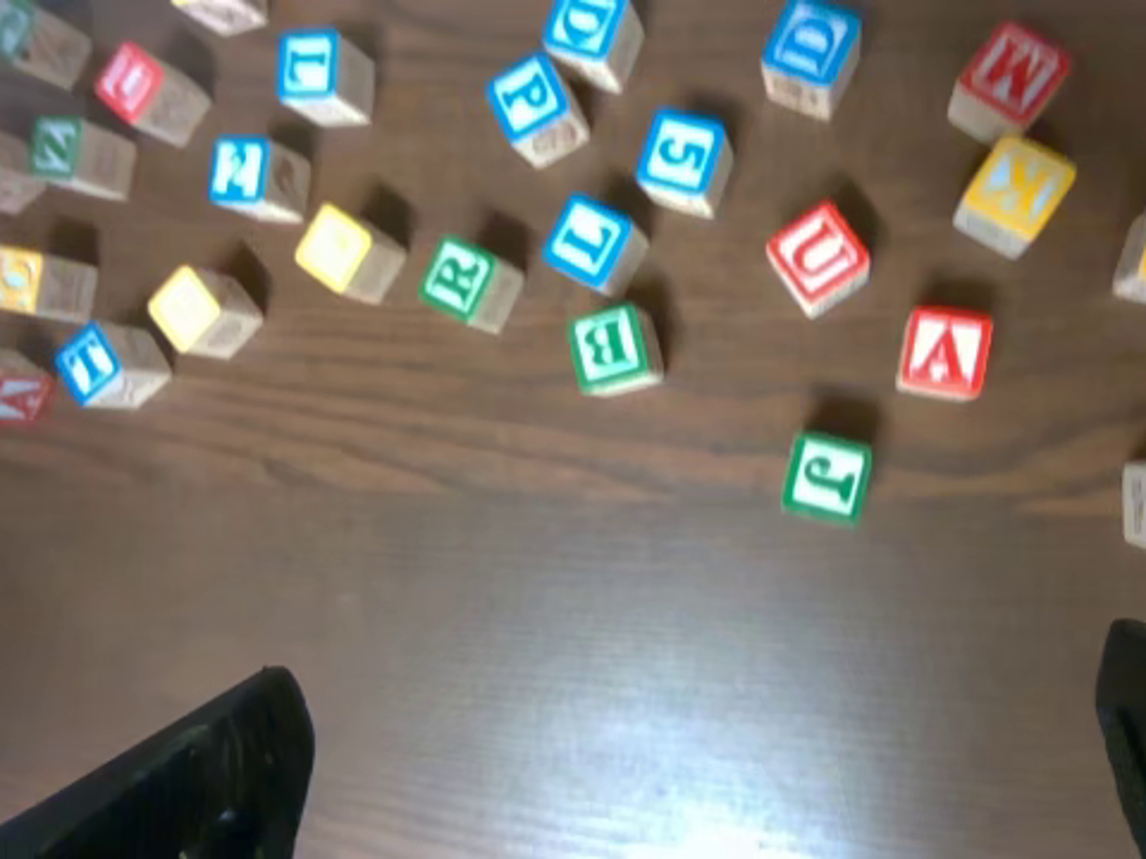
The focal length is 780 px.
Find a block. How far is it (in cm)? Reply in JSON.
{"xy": [545, 127], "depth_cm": 32.7}
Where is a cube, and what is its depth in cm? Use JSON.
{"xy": [1023, 182], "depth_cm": 28.4}
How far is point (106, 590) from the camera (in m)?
0.403
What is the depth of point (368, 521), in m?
0.371
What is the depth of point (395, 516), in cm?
36.8
